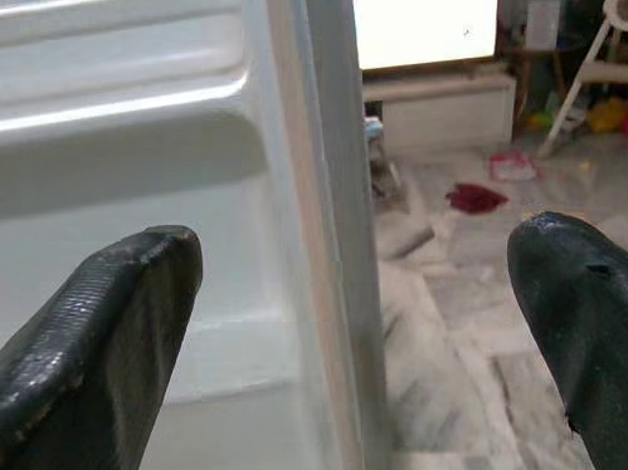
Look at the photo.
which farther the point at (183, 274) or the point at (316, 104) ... point at (316, 104)
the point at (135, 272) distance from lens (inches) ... 2.9
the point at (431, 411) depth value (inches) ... 42.2
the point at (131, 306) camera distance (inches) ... 2.8
